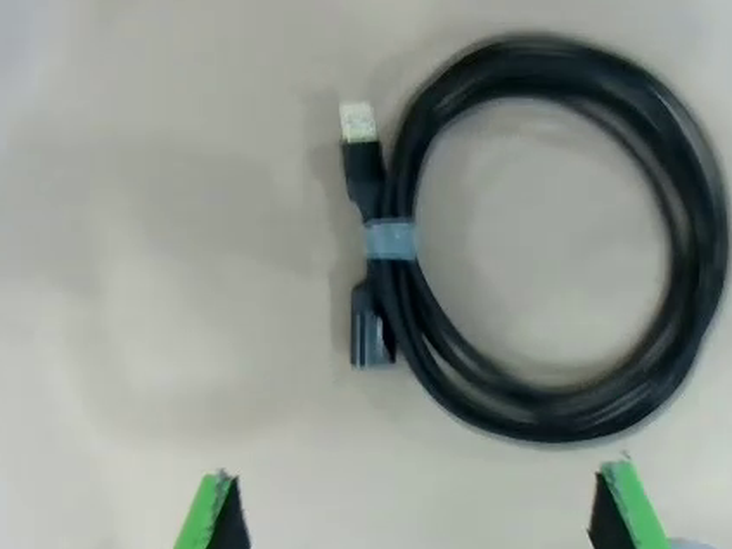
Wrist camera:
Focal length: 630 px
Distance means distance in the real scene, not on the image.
The vector from the spot at pixel column 331, row 122 to the spot at pixel column 587, row 515 has a length of 19.5 centimeters.
The camera sees the spot at pixel column 61, row 333 at a depth of 24.1 centimeters.
The spot at pixel column 471, row 529 has a depth from the camera of 24.6 centimeters.
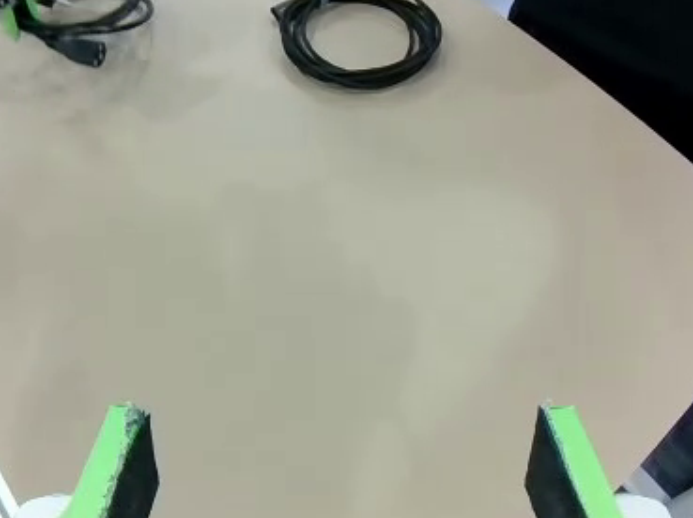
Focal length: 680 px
The vector from the spot at pixel column 387, row 430 to the spot at pixel column 487, row 122 has a length of 28.8 centimeters.
The camera sees the spot at pixel column 500, row 263 at a depth of 49.0 centimeters.
The spot at pixel column 47, row 134 has a depth from the camera of 53.3 centimeters.
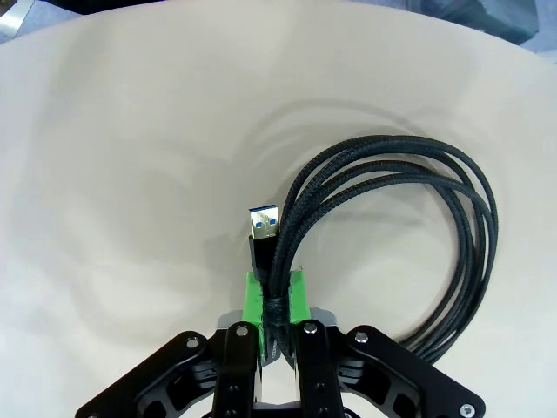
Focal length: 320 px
The vector from the spot at pixel column 540, row 330 to the spot at pixel column 285, row 139 has a length of 27.0 centimeters.
The camera sees the spot at pixel column 285, row 139 at a depth of 14.9 centimeters.
The spot at pixel column 273, row 271 has a depth from the camera of 14.1 centimeters.
